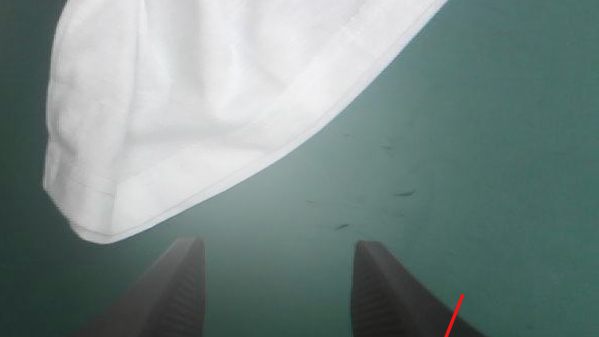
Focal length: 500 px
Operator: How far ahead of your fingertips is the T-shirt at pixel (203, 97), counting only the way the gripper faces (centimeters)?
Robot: 11.0
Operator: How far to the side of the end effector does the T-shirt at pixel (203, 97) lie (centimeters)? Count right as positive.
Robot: -3.2
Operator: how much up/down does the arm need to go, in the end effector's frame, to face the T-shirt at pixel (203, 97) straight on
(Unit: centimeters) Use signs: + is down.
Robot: -1.5
